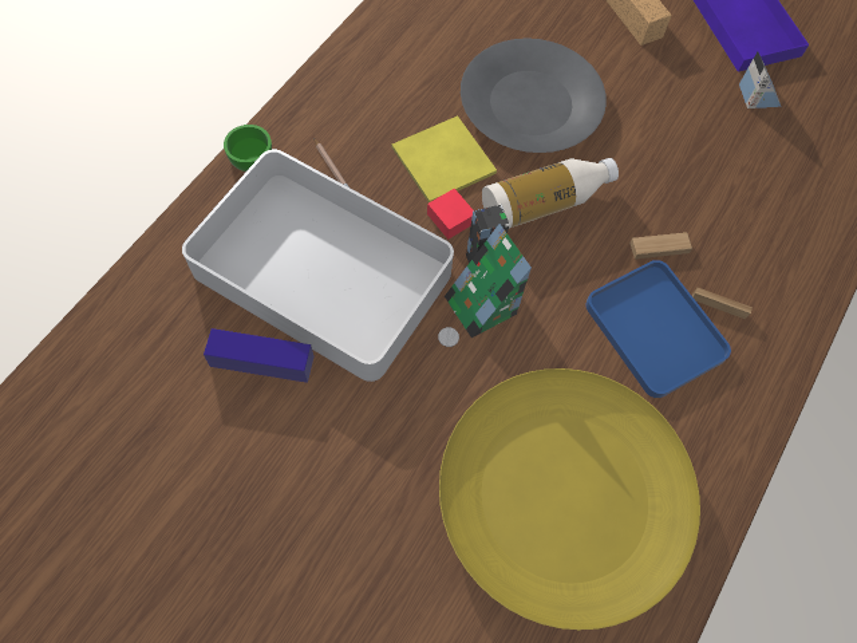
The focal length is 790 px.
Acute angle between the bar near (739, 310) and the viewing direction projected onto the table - 72°
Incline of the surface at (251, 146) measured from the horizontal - 0°
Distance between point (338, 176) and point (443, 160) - 14.2 cm
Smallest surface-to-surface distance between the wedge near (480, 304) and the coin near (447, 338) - 1.1 cm
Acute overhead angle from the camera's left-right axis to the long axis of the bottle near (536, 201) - 22°
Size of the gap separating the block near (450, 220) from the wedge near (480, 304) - 6.7 cm
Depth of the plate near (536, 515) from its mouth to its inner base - 2.7 cm
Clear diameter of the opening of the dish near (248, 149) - 5.3 cm
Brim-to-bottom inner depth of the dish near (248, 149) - 2.0 cm
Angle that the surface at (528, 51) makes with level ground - 26°
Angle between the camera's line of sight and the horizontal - 65°
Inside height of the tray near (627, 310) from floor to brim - 1.1 cm
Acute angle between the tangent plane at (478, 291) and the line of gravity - 29°
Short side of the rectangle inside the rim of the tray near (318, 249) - 17.8 cm
